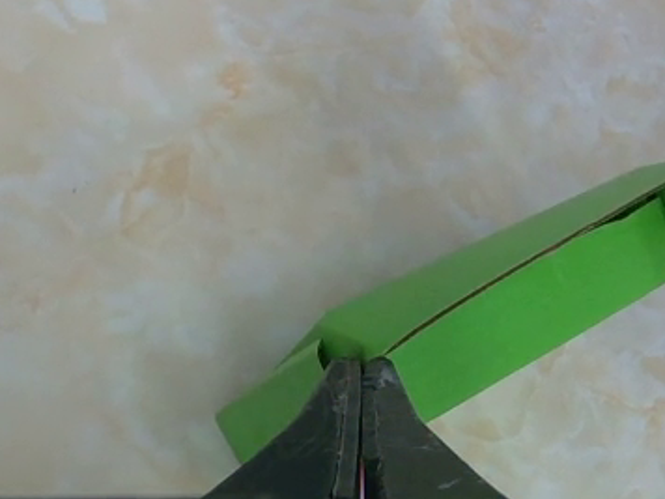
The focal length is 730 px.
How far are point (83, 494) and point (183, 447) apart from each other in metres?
0.03

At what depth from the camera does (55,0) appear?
255 millimetres

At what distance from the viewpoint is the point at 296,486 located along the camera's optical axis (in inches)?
3.25

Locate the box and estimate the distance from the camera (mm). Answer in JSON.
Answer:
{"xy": [497, 311], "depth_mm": 172}

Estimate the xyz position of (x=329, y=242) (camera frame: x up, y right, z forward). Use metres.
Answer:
(0.002, -0.001, 0.260)

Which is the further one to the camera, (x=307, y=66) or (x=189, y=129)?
(x=307, y=66)

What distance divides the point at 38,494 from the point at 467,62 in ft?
0.79

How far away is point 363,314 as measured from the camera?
0.16m

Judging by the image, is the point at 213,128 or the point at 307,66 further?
the point at 307,66

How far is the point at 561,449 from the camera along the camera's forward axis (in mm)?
264

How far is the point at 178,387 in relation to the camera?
0.718 ft

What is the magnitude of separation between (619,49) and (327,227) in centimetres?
21.0

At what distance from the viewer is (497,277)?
0.17 meters

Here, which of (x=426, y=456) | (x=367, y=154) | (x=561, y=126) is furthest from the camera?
(x=561, y=126)

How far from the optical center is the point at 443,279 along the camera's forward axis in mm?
176

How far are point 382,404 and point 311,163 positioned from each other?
6.58 inches

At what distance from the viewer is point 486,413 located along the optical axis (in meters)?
0.26

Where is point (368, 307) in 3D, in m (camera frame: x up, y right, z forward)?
(-0.013, 0.008, 0.168)
